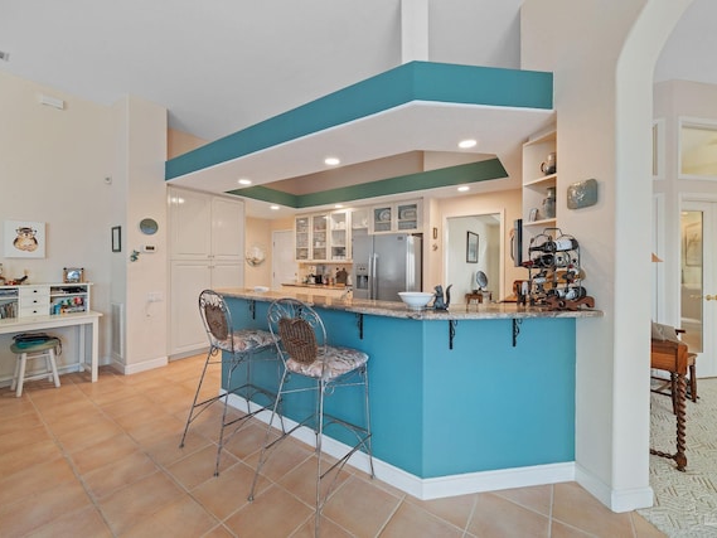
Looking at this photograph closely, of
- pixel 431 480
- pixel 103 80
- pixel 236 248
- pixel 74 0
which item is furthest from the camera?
pixel 236 248

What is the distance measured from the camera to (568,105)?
191 cm

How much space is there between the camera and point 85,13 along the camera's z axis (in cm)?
244

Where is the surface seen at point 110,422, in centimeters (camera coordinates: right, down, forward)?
(-201, 124, 247)

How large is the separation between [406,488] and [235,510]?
92 centimetres

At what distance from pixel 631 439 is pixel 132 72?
4988 mm

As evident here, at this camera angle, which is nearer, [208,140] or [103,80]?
[103,80]

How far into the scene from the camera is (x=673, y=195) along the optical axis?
3403mm

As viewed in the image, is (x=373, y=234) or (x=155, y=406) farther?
(x=373, y=234)

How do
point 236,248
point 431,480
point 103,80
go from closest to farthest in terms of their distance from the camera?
point 431,480, point 103,80, point 236,248

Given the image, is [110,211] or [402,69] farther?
[110,211]

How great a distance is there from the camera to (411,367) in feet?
5.72

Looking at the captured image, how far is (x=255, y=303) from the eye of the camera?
262cm

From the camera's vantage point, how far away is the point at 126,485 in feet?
5.80

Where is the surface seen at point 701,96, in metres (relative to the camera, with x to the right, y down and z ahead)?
(3.75, -1.89, 3.44)

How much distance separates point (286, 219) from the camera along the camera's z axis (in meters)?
6.65

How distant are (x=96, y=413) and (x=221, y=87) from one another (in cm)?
342

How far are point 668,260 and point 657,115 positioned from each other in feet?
5.27

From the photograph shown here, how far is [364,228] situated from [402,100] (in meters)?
3.47

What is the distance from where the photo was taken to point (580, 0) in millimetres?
1853

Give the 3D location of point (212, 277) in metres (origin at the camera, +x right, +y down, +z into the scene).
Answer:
(-2.12, 0.13, 4.44)

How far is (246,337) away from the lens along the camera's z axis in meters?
2.20

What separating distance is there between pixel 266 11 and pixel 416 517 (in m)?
3.53
